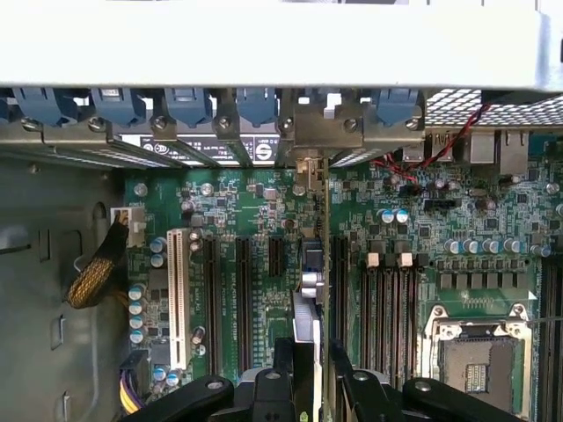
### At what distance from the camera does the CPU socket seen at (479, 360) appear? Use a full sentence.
In camera coordinates, the CPU socket seen at (479, 360) has a depth of 23.1 centimetres.

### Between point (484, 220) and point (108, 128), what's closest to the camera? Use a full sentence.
Of point (108, 128) and point (484, 220), the one nearer the lens is point (108, 128).

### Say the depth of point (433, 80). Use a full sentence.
Point (433, 80) lies at roughly 7.0 centimetres from the camera.

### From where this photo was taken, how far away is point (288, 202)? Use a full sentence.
In this image, the depth of point (288, 202) is roughly 22.3 centimetres.

